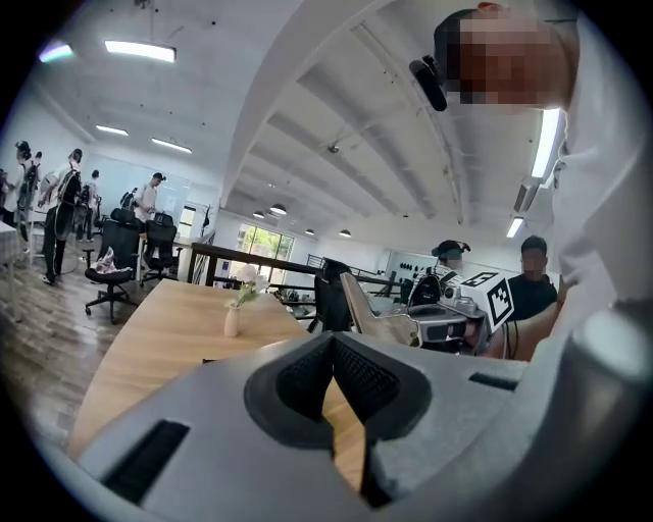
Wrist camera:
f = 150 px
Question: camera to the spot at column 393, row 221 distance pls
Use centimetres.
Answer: 588.5

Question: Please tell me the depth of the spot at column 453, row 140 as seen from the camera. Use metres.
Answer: 1.690

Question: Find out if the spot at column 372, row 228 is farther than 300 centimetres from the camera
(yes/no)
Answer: yes

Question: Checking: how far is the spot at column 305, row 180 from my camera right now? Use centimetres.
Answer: 476.5

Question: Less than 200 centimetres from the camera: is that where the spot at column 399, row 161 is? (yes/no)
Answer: no

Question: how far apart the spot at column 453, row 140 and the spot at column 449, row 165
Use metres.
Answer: 0.568

